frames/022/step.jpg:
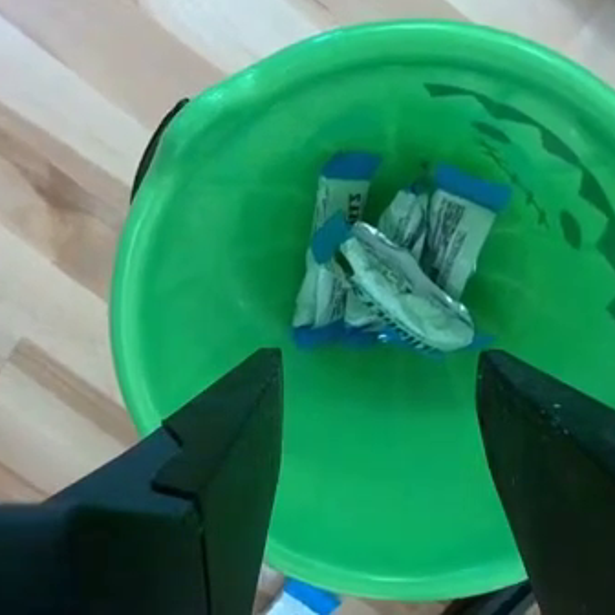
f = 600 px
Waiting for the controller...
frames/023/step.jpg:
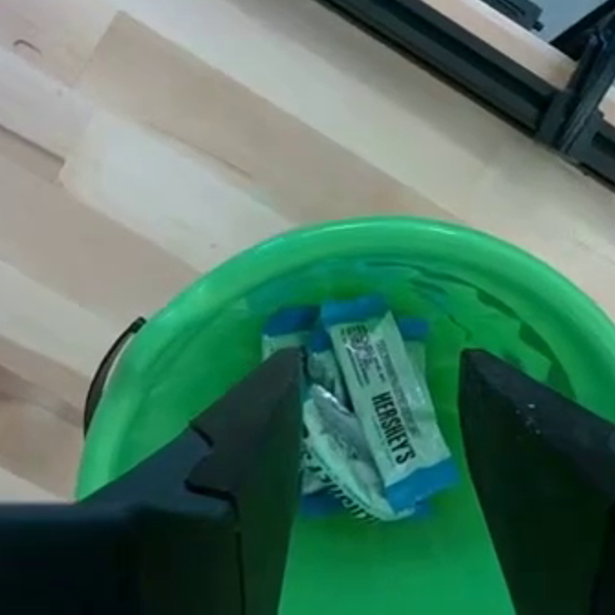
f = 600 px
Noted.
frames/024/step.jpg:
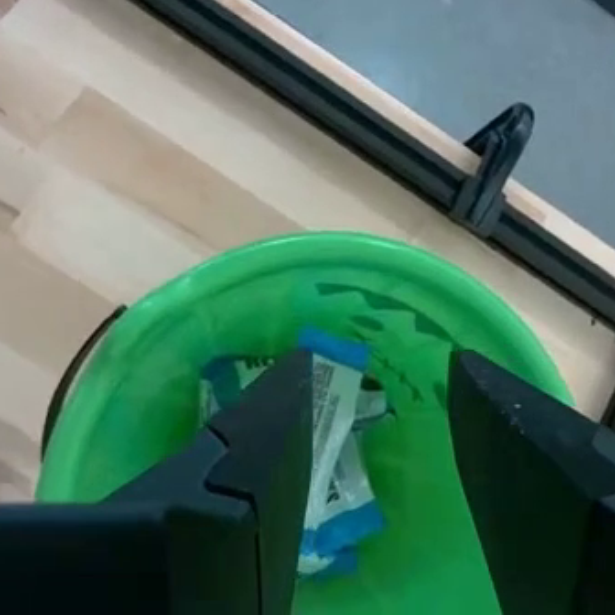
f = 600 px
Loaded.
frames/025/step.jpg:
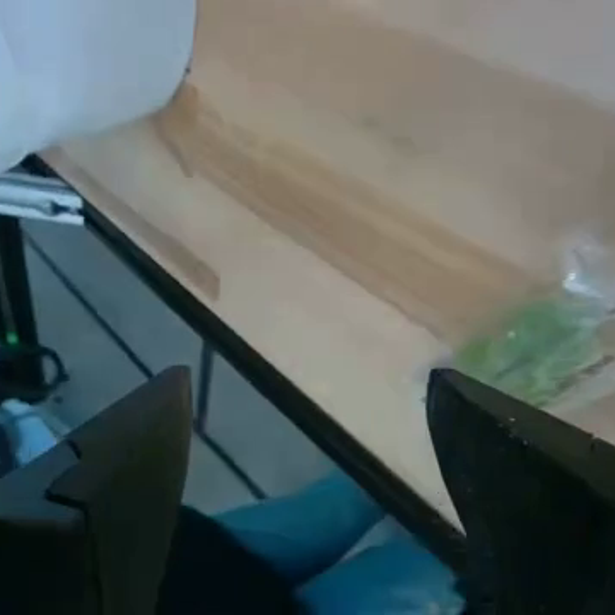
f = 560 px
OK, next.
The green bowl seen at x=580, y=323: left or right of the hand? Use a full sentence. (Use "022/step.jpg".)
Horizontally, the green bowl seen at x=580, y=323 is offset from the gripper to the right.
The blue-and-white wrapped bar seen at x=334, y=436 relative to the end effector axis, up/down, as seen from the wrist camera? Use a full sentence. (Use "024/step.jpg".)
To line the gripper up with the blue-and-white wrapped bar seen at x=334, y=436 in its own frame, it must move 90 millimeters down.
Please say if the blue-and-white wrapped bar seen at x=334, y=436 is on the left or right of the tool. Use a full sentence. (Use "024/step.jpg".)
Relative to the end effector, the blue-and-white wrapped bar seen at x=334, y=436 falls on the left.
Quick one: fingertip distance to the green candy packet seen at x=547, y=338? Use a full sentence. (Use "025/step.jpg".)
The distance separating the green candy packet seen at x=547, y=338 from the fingertips is 71 millimeters.
